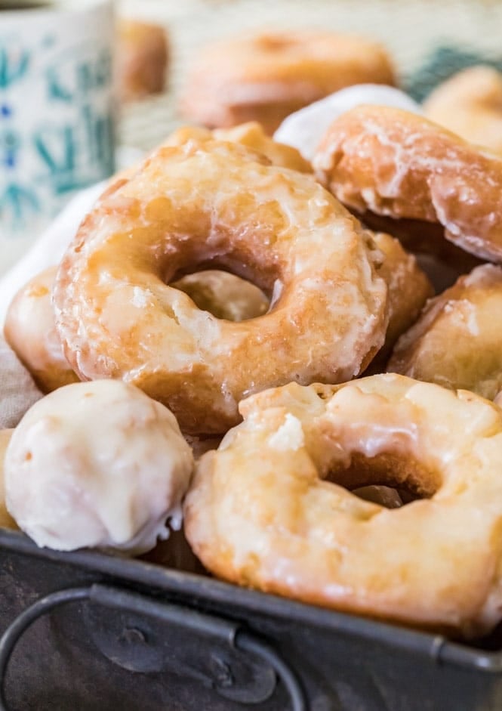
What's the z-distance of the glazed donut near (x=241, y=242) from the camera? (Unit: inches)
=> It's roughly 14.0 inches from the lens.
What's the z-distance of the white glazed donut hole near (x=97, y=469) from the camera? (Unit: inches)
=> It's roughly 11.8 inches from the lens.
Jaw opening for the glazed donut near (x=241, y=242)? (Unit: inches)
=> I'd put it at 3.4 inches.
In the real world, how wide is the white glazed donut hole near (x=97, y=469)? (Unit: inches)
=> Probably around 1.7 inches.
